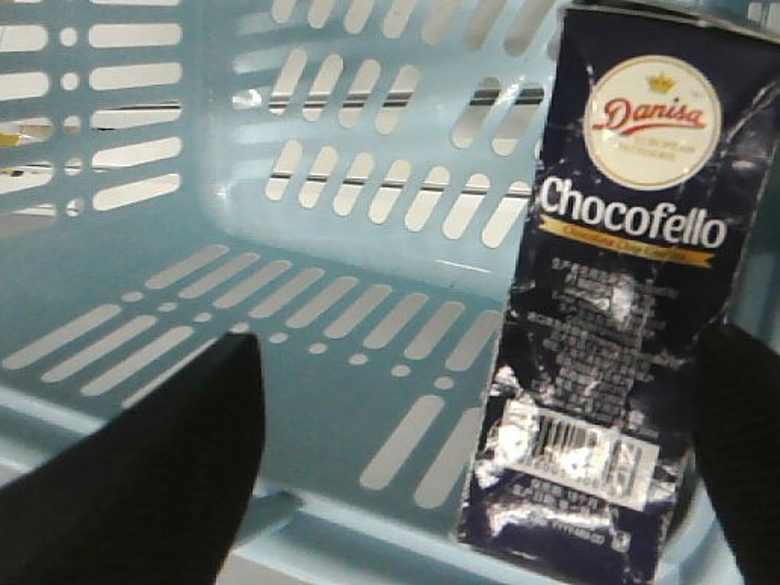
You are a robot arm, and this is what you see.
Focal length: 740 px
the basket L-R distance from jaws (inches) = left: 3
forward gap from the gripper tips along the approach axis to the basket (inches) = 9
